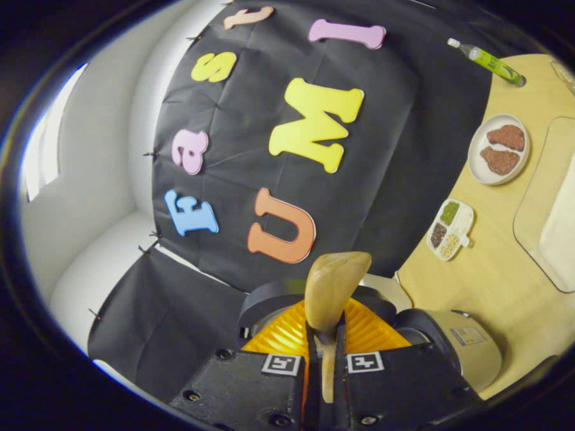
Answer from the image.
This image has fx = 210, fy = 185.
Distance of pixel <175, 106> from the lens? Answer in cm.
approximately 75.7 cm
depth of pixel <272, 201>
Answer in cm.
approximately 78.5 cm
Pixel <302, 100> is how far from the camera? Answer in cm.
approximately 62.2 cm
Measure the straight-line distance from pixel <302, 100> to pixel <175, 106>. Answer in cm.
approximately 65.4 cm
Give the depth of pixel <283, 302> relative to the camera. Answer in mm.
approximately 185 mm
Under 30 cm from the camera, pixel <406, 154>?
nope
